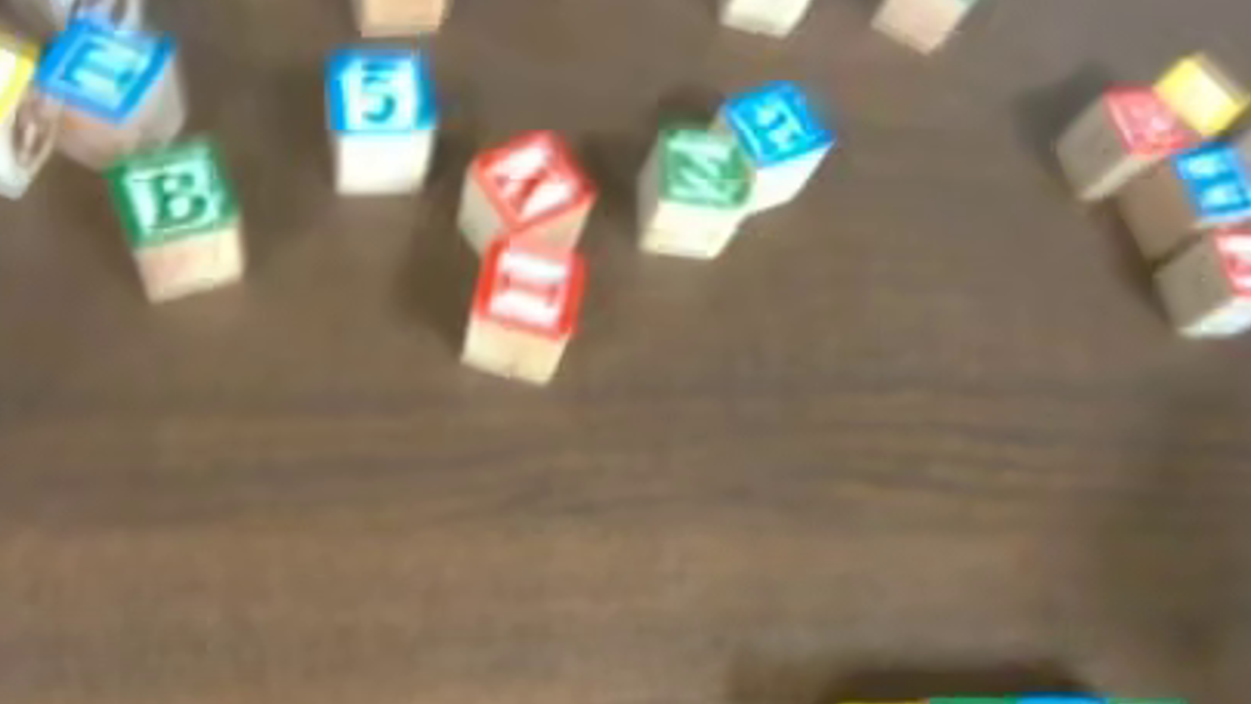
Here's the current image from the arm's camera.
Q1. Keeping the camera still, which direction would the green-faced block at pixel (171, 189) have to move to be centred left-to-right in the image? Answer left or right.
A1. right

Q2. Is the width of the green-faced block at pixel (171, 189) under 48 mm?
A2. yep

